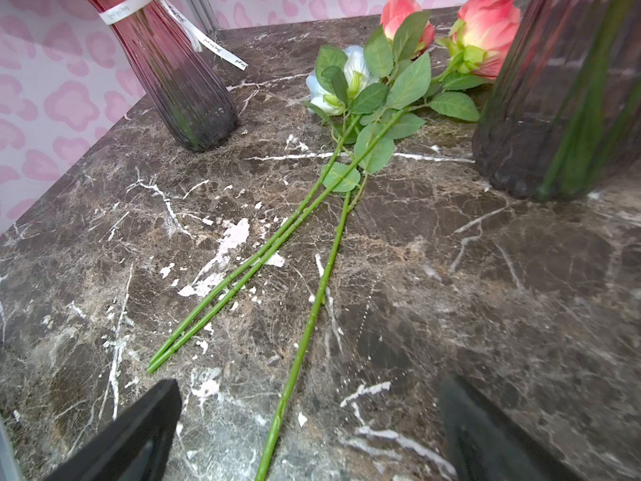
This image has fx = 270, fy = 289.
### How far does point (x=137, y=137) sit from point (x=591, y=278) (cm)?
65 centimeters.

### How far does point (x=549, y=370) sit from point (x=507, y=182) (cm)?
13 centimeters.

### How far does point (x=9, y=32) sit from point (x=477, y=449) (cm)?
78 centimeters.

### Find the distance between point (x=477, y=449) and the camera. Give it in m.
0.08 meters.

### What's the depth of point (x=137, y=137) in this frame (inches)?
19 inches.

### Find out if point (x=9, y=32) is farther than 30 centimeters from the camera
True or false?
True.

